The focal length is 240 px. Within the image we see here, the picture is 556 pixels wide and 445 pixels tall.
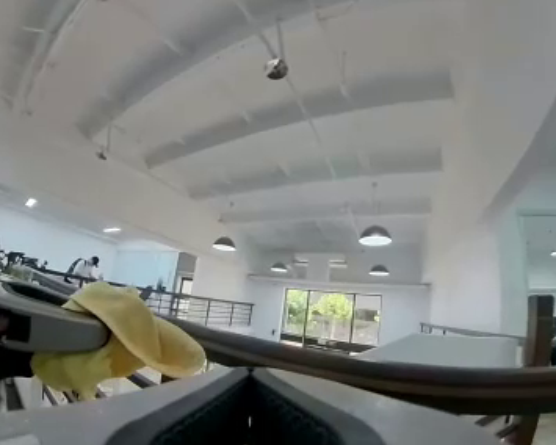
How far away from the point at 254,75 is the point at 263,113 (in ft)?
2.191

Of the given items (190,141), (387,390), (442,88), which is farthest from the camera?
(190,141)

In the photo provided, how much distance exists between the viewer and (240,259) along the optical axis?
6060 millimetres

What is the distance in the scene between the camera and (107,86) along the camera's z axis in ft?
8.752

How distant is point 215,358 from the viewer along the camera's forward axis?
0.499m

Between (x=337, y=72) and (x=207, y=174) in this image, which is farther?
(x=207, y=174)

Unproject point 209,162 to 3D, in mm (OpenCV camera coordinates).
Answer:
(-1317, -1190, 4433)

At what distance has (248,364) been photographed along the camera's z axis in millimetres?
458

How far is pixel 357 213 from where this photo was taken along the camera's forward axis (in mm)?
5089

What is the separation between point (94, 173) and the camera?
3.745m

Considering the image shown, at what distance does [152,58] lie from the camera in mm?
2404

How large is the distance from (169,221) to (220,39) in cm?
380.1

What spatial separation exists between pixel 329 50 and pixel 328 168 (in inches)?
86.67

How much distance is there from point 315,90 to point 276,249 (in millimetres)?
4414

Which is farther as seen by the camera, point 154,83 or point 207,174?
point 207,174

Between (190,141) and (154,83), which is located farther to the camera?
(190,141)

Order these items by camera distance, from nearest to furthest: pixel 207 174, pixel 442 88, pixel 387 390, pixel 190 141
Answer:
pixel 387 390 < pixel 442 88 < pixel 190 141 < pixel 207 174

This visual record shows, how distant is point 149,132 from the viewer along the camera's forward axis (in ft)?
12.165

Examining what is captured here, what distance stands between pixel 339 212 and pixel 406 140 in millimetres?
2214

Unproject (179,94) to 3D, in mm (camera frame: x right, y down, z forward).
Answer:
(-1352, -1846, 3014)

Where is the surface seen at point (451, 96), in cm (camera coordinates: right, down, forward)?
(218.3, -161.2, 250.2)

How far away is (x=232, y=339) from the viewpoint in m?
0.506

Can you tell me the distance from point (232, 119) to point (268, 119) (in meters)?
0.568
